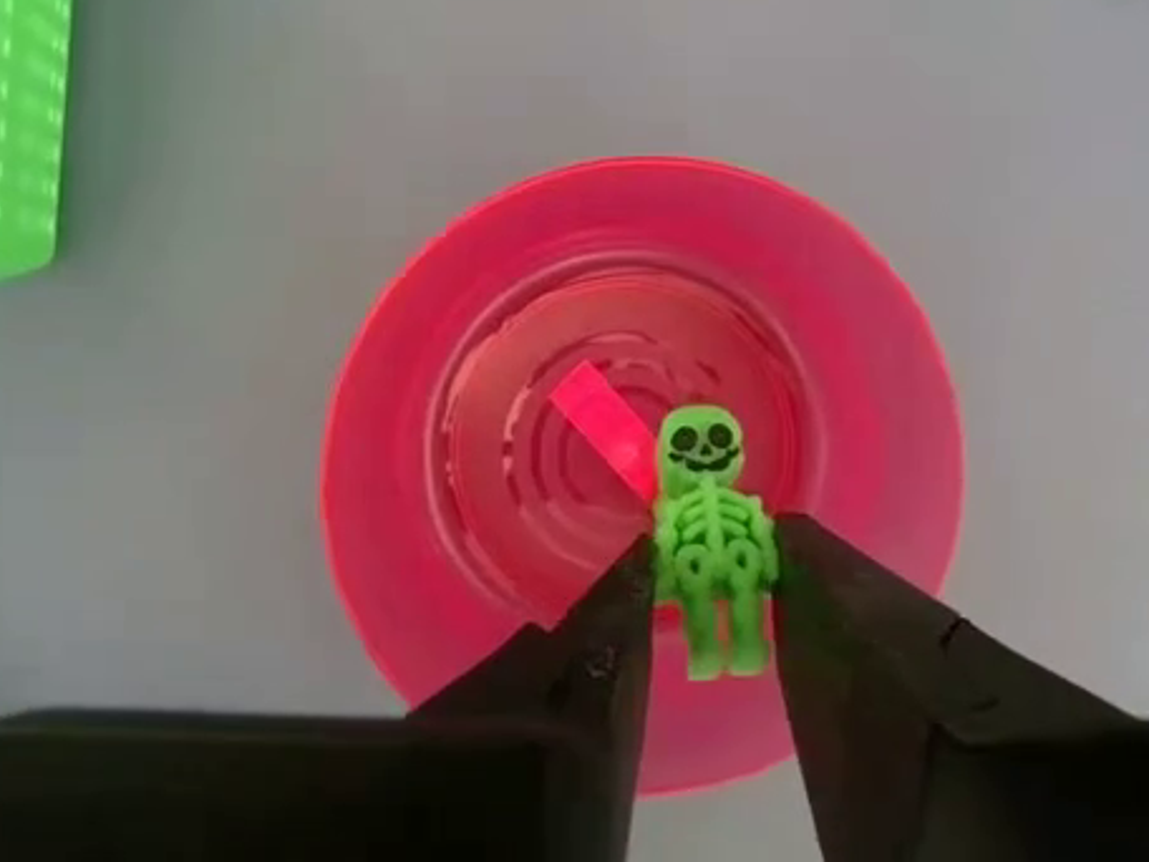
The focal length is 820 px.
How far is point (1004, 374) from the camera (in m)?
0.20
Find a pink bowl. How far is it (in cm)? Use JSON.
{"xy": [666, 270], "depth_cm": 18.2}
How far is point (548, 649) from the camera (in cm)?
6.8
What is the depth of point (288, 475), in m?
0.18
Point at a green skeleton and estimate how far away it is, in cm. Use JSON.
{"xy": [716, 530], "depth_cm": 10.2}
